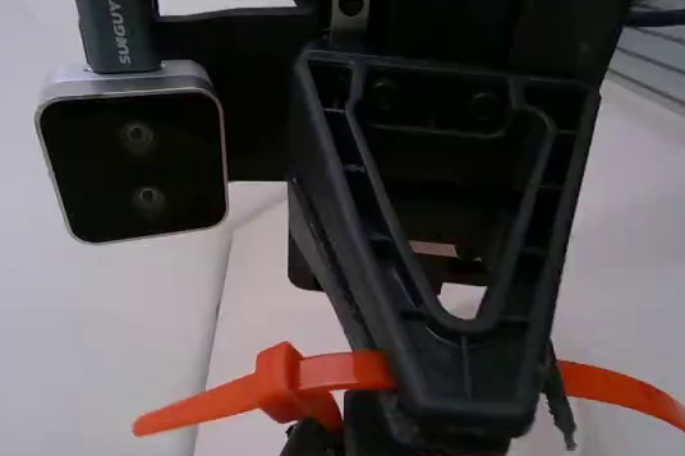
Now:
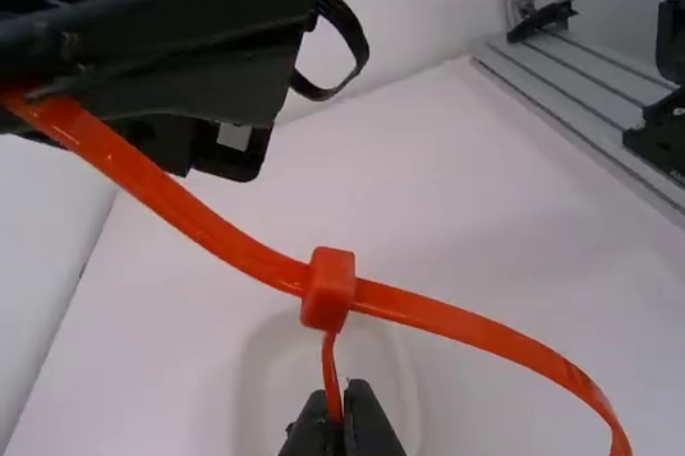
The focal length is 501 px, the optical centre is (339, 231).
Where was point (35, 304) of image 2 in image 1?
[185, 346]
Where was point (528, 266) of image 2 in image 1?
[657, 248]
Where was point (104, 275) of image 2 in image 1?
[237, 312]
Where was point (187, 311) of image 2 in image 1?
[321, 335]
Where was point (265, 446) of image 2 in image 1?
hidden
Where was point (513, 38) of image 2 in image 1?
hidden
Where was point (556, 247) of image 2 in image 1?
[684, 224]
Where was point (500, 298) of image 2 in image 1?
[633, 284]
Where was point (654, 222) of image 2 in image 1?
out of view
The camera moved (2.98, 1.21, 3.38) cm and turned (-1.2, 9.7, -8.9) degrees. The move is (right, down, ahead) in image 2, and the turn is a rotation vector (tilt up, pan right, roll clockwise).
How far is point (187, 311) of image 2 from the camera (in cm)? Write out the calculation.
Match in image 1: (321, 335)
Lens distortion: small
Corrected for the turn = (321, 335) rotated by (1.2, -9.7, 8.9) degrees = (220, 316)
Parallax in x = 220 - 187 = 33 px
Pixels from centre = 220 - 339 = -119 px
Depth = (focal length * move right - pixels from centre * move ahead) / parallax = (501 * 2.98 - (-119) * 3.38) / 33 = (1492.98 - (-402.22)) / 33 = 1895.2 / 33 = 57.4 cm
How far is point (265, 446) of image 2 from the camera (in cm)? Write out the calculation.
Match in image 1: hidden, so can't triangulate
Estimated depth ~ 38.6 cm
